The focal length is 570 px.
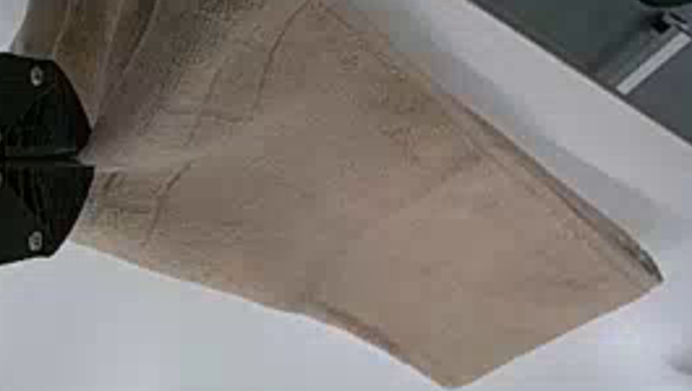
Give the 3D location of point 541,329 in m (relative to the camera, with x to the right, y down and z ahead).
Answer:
(0.136, 0.094, 0.426)

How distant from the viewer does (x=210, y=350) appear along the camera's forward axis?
0.466 meters

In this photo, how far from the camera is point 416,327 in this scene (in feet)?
1.407

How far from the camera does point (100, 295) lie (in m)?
0.409

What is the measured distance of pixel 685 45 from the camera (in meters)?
1.240

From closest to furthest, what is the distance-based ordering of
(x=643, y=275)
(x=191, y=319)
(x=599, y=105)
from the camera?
(x=599, y=105)
(x=643, y=275)
(x=191, y=319)

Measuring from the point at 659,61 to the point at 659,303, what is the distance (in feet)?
2.780

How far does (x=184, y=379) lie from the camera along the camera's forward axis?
0.495 metres

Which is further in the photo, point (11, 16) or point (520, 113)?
point (520, 113)

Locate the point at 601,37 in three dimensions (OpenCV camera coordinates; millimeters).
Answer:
(517, -324, 1195)

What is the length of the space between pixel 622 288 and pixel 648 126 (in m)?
0.111

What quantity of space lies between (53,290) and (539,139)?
348 mm

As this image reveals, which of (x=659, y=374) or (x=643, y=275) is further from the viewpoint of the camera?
(x=659, y=374)

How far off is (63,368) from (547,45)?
17.67 inches

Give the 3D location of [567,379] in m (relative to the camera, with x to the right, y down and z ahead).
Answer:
(0.187, 0.156, 0.520)

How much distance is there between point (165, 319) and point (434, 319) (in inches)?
8.00

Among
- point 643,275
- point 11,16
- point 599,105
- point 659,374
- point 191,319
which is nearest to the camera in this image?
point 11,16

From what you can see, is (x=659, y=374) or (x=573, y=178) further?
(x=659, y=374)

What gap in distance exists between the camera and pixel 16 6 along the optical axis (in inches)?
10.16

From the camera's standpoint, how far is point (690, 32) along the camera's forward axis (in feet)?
4.015

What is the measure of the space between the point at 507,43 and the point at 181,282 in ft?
0.885

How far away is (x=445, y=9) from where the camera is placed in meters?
0.275

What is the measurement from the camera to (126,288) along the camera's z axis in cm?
40.5
